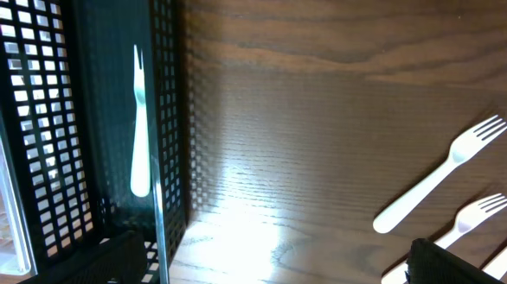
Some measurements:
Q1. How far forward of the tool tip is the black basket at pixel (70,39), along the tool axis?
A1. Around 21.6 cm.

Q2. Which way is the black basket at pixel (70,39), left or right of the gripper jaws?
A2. Left.

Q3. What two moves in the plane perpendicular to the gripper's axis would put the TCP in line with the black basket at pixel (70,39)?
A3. Left by 19.7 cm, up by 6.1 cm.

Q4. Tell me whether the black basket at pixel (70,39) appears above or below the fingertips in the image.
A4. Above.

